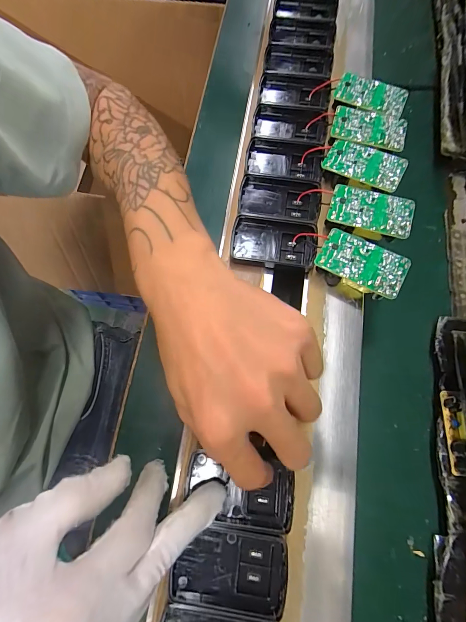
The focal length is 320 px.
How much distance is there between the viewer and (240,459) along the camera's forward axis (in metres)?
0.158

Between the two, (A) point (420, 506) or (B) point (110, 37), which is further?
(B) point (110, 37)

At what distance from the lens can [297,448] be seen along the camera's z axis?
0.549 ft

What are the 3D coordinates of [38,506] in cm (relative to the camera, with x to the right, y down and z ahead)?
(-10.0, 10.1, 16.0)

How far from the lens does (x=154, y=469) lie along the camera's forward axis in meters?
0.202

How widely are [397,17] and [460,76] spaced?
0.199 m

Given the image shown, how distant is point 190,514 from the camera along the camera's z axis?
18.7 cm

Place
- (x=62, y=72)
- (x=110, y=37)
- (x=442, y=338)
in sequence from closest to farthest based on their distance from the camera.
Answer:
(x=62, y=72), (x=442, y=338), (x=110, y=37)

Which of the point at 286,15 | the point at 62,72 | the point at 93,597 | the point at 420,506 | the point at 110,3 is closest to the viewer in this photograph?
the point at 93,597

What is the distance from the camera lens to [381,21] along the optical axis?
0.453 metres

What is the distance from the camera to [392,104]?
11.70 inches

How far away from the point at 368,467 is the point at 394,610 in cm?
9.8

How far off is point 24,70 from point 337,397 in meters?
0.304

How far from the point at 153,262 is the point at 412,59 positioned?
475 mm

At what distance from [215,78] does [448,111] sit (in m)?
0.286

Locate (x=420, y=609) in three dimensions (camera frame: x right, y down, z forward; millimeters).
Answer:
(139, 222, 243)

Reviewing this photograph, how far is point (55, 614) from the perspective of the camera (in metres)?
0.131

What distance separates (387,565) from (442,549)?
0.135 feet

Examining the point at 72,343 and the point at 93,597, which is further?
the point at 72,343

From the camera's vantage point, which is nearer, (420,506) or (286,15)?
(420,506)

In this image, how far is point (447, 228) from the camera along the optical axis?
341 millimetres

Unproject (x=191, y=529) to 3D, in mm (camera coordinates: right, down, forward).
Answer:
(-24, 127, 184)

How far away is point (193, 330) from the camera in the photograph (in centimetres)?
16.2
